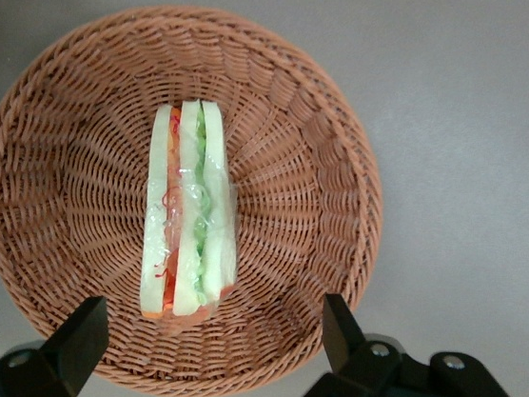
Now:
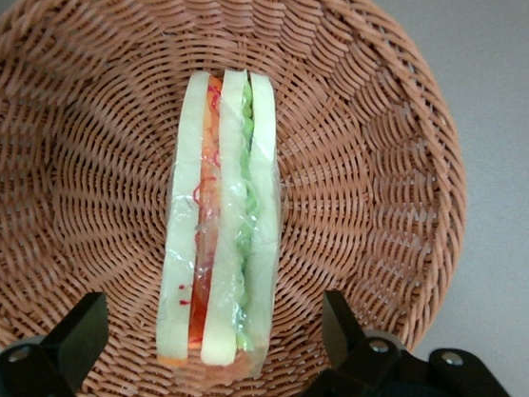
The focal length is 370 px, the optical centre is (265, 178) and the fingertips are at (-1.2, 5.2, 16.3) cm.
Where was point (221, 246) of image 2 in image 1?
[182, 234]
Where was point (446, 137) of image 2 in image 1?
[356, 134]
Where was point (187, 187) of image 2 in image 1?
[158, 195]
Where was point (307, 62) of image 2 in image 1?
[249, 85]
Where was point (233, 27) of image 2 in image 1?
[187, 66]
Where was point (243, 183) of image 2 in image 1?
[198, 187]
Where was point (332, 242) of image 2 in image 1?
[290, 226]
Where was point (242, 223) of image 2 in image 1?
[197, 216]
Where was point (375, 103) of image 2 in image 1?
[303, 111]
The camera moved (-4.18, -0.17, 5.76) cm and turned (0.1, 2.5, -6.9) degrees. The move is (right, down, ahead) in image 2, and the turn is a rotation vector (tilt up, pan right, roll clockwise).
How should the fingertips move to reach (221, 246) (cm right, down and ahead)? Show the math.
Same point in image 1: (182, 234)
Lens distortion: small
Corrected for the turn = (182, 234) rotated by (-0.1, -2.5, 6.9) degrees = (159, 224)
Shift in x = 159 - 221 = -62 px
Pixels from centre = 159 - 265 = -106 px
Depth = (focal length * move right - pixels from centre * move ahead) / shift = (370 * (-4.18) - (-106) * 5.76) / (-62) = (-1546.6 - (-610.56)) / (-62) = -936.04 / (-62) = 15.1 cm
Right of the camera = (x - centre x) * depth / focal length = (221 - 265) * 15.1 / 370 = -1.8 cm
Down from the camera = (y - centre y) * depth / focal length = (246 - 178) * 15.1 / 370 = 2.8 cm
Offset = (right, down, depth) - fingertips = (-1.8, 2.8, 15.1) - (-1.2, 5.2, 16.3) = (-0.6, -2.4, -1.2) cm
Between the fingers? no
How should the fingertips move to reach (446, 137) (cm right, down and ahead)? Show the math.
Same point in image 1: (356, 134)
Lens distortion: small
Corrected for the turn = (356, 134) rotated by (-0.1, -2.5, 6.9) degrees = (344, 145)
Shift in x = 344 - 446 = -102 px
Pixels from centre = 344 - 265 = 79 px
Depth = (focal length * move right - pixels from centre * move ahead) / shift = (370 * (-4.18) - 79 * 5.76) / (-102) = (-1546.6 - 455.04) / (-102) = -2001.64 / (-102) = 19.6 cm
Right of the camera = (x - centre x) * depth / focal length = (446 - 265) * 19.6 / 370 = 9.6 cm
Down from the camera = (y - centre y) * depth / focal length = (137 - 178) * 19.6 / 370 = -2.2 cm
Offset = (right, down, depth) - fingertips = (9.6, -2.2, 19.6) - (-1.2, 5.2, 16.3) = (10.8, -7.4, 3.3) cm
Between the fingers? no
